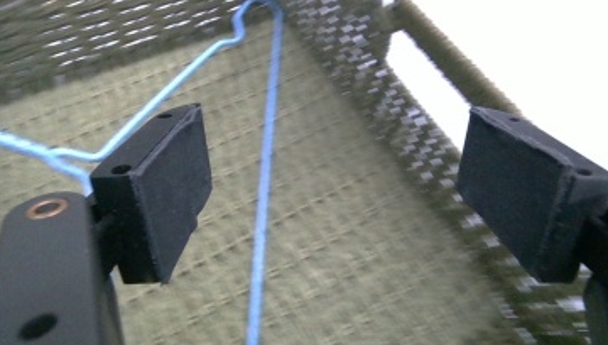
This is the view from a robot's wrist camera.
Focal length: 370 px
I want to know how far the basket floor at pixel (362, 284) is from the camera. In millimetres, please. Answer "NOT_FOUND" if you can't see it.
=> Approx. 224 mm
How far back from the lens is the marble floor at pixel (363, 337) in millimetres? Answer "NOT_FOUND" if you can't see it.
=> NOT_FOUND
